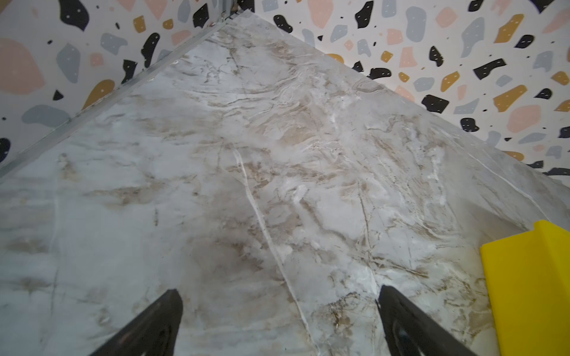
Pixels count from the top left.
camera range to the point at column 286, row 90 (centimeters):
34.3
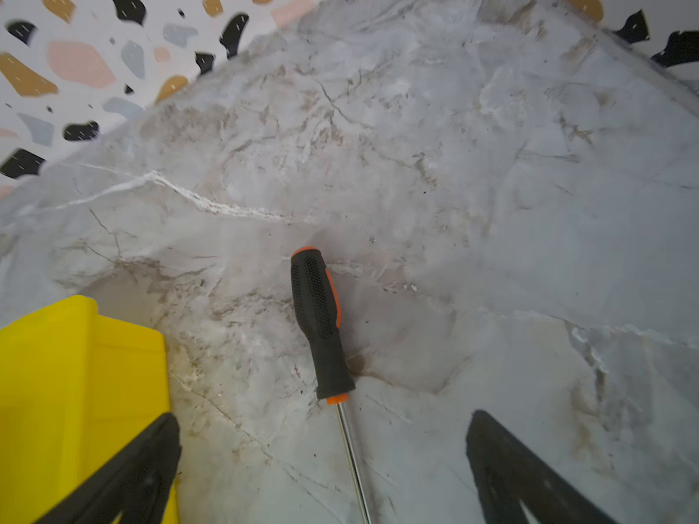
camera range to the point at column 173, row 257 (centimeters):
26.3
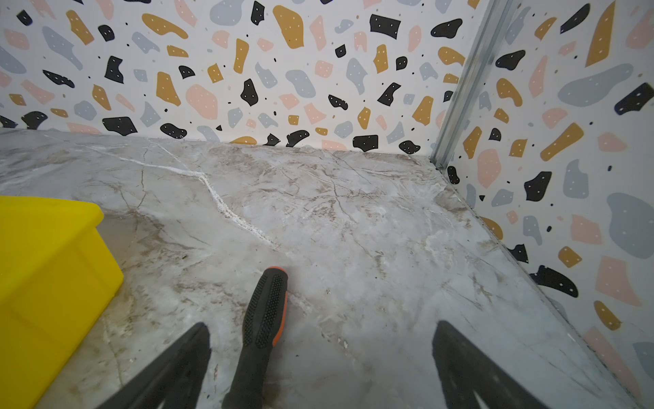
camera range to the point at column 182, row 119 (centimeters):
45.4
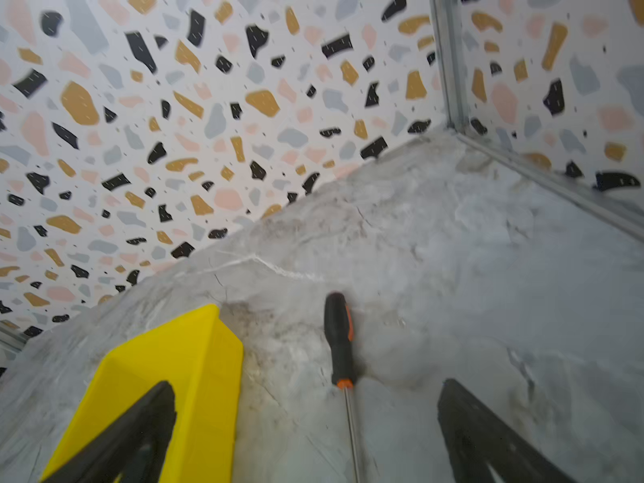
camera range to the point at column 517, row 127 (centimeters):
44.5
